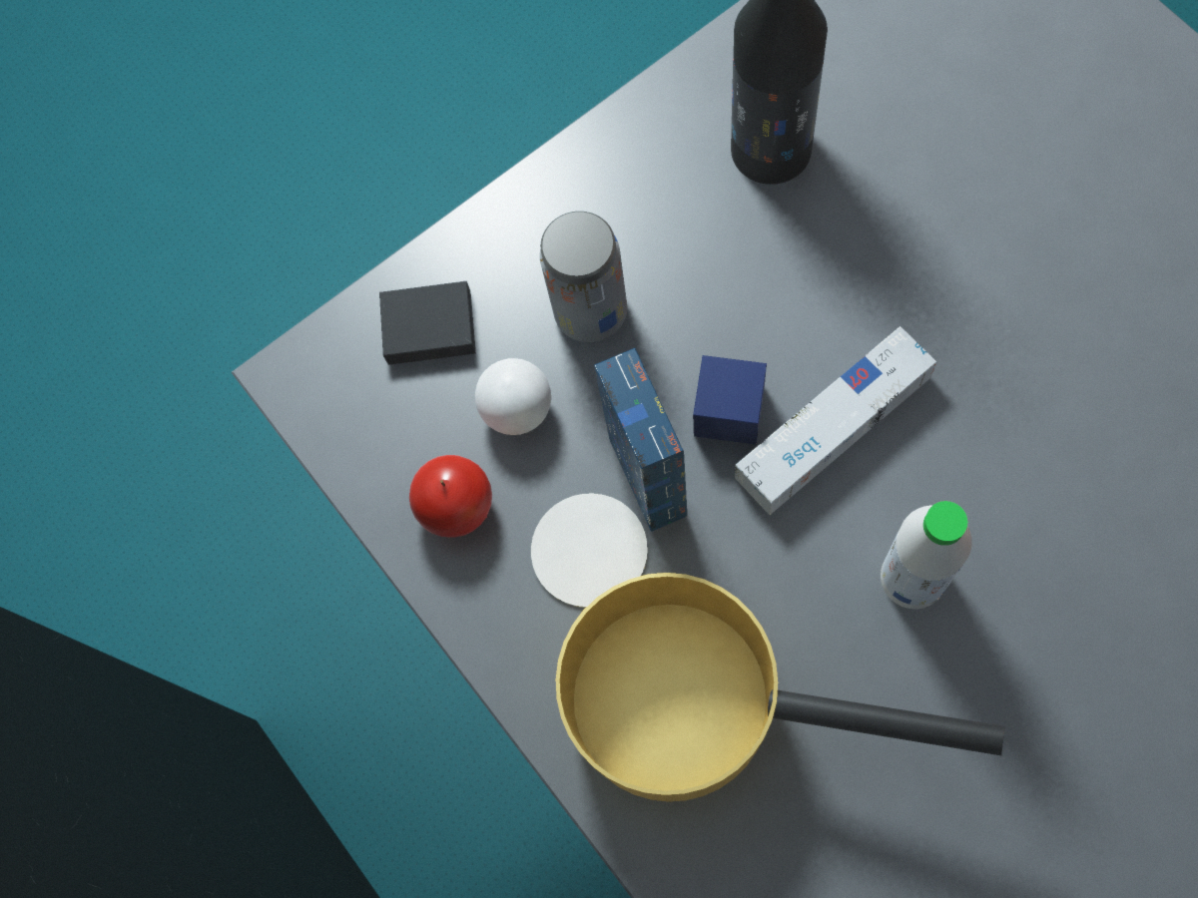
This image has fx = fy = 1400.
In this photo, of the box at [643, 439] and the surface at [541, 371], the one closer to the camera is the box at [643, 439].
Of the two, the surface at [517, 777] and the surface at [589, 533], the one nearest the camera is the surface at [589, 533].
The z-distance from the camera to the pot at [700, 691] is 115.4 centimetres.
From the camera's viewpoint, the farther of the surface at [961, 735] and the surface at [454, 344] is the surface at [454, 344].
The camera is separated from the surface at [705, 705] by 115.0 centimetres.
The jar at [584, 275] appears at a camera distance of 114.1 centimetres.
